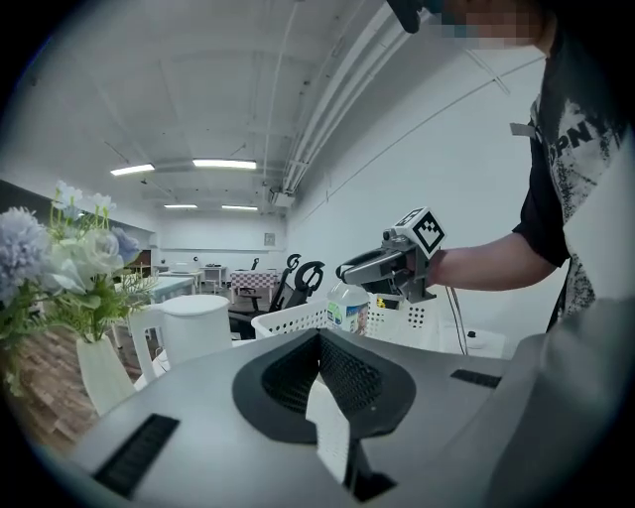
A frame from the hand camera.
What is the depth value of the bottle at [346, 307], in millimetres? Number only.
225
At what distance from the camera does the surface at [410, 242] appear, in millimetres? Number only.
223
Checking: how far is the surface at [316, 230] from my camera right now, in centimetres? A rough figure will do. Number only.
306
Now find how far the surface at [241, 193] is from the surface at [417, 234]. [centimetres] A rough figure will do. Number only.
609
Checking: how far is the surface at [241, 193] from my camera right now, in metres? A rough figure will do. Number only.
5.00
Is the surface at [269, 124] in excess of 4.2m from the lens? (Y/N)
N
